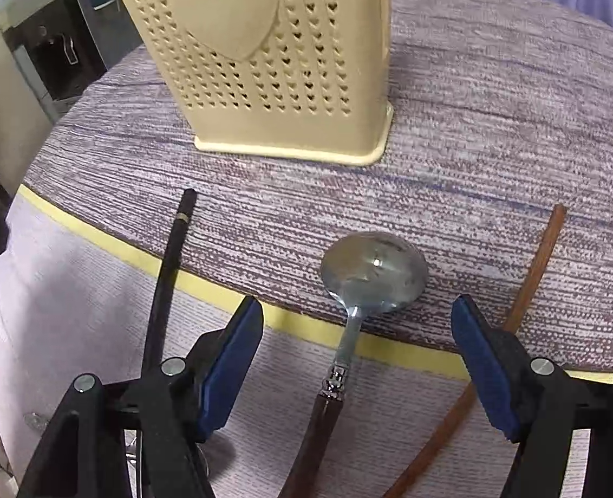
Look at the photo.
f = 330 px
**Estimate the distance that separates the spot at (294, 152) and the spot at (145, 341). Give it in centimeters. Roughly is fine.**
About 14 cm apart.

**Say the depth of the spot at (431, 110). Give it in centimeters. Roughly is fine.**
20 cm.

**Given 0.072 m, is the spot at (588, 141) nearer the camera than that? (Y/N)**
N

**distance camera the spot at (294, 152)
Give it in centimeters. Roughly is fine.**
Roughly 19 cm.

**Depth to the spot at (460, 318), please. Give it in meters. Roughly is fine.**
It's 0.10 m away.

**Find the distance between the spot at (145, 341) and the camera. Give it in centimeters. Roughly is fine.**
Maybe 15 cm.

